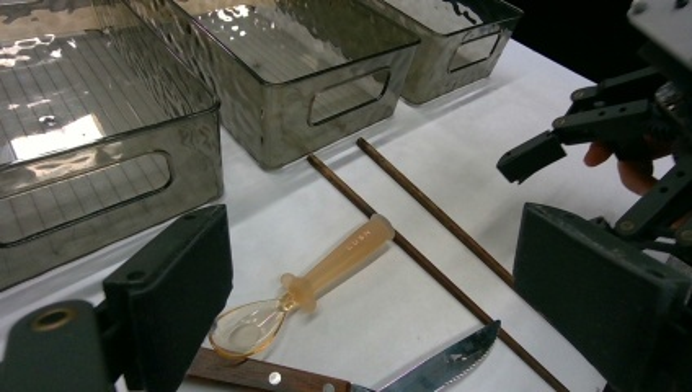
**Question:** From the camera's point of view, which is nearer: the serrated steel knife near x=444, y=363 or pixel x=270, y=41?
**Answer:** the serrated steel knife near x=444, y=363

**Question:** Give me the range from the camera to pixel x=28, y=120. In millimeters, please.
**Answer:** 257 millimeters

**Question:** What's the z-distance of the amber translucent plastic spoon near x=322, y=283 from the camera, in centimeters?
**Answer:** 21.3 centimeters

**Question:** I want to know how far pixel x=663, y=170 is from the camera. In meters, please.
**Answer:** 0.358 meters

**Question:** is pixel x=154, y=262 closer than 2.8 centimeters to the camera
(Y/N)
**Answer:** N

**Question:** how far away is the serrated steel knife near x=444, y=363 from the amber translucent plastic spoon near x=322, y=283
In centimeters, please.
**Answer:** 8.1 centimeters

